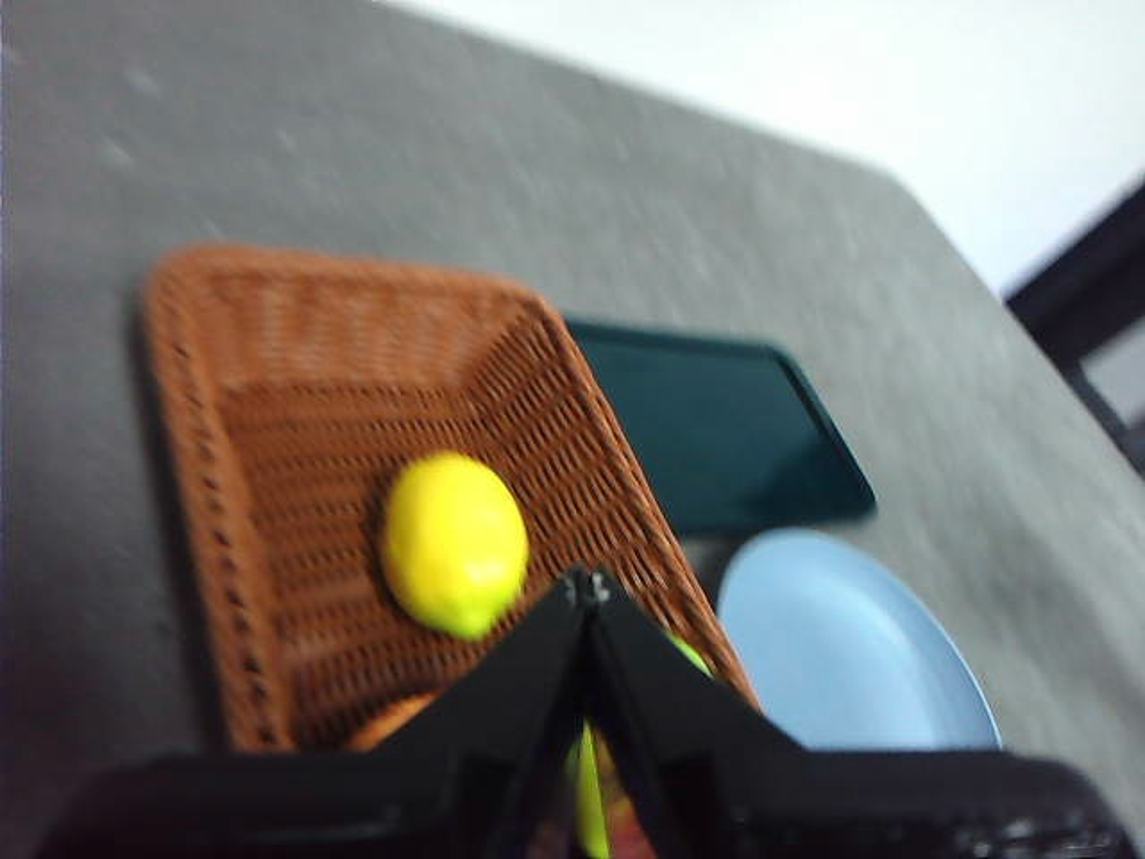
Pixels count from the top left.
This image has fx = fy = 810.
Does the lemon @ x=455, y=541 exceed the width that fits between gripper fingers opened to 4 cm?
Yes.
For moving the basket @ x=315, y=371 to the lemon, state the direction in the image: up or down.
down
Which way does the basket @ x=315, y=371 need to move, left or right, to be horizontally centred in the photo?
right
